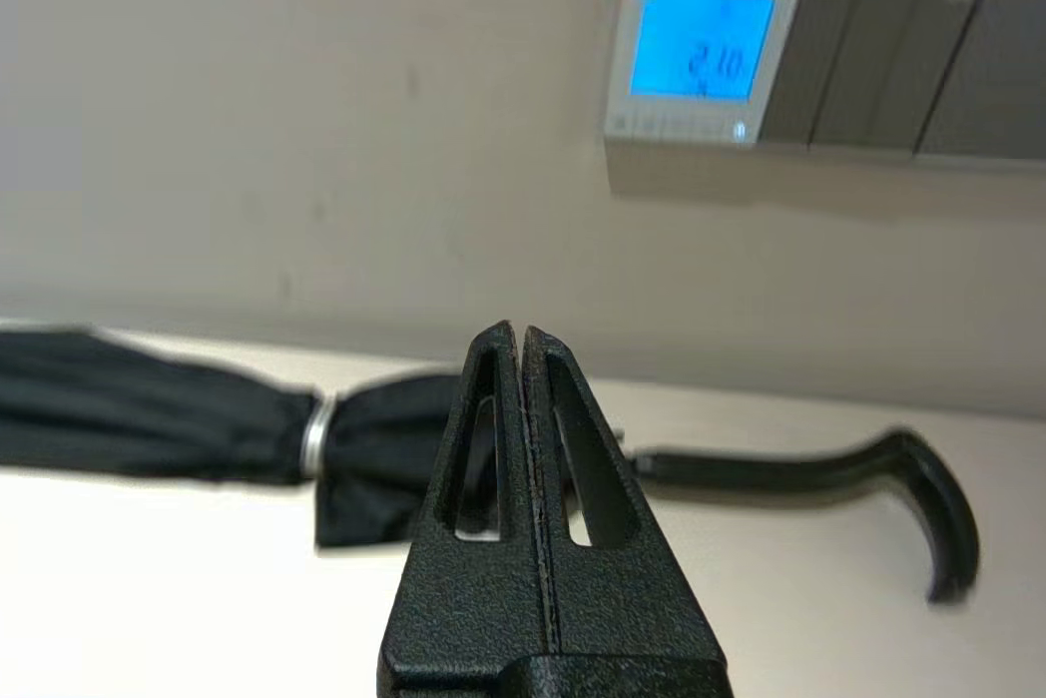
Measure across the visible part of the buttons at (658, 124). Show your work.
Actual size ≈ 7.9 cm
Edge pixels: (606, 122), (749, 129)
Size in the image = √((749 - 606)² + (129 - 122)²) = 143 px
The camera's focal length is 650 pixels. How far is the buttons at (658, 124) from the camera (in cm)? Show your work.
Distance = focal length × actual size / size in the image = 650 × 7.9 / 143 = 35.9 cm
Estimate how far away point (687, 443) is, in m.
0.421
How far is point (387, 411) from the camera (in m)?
0.359
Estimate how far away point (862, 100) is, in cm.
34.2
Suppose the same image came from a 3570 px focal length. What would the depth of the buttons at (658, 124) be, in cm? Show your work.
Distance = focal length × actual size / size in the image = 3570 × 7.9 / 143 = 197.2 cm
